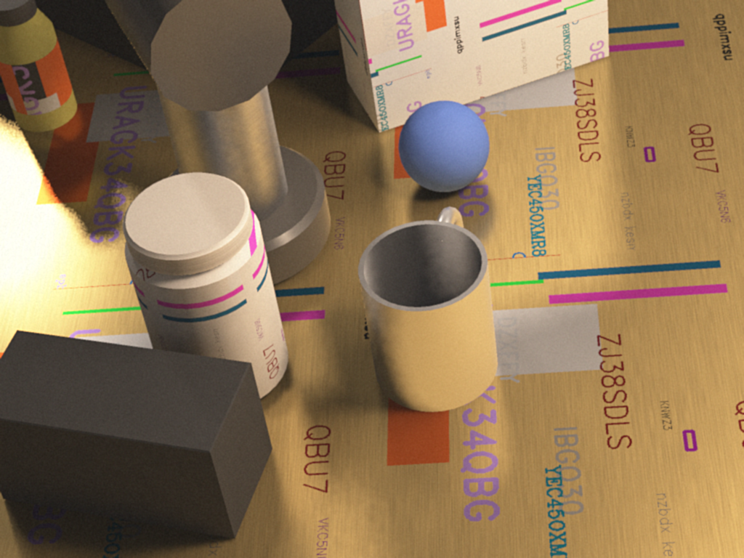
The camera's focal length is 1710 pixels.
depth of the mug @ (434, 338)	90.6 cm
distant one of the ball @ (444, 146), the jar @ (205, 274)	the ball
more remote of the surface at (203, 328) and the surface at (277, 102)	the surface at (277, 102)
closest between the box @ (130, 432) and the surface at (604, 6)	the box @ (130, 432)
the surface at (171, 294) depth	89.5 cm
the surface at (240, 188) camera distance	91.3 cm
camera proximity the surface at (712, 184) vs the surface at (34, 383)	the surface at (34, 383)
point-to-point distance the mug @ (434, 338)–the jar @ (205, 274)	12.6 cm
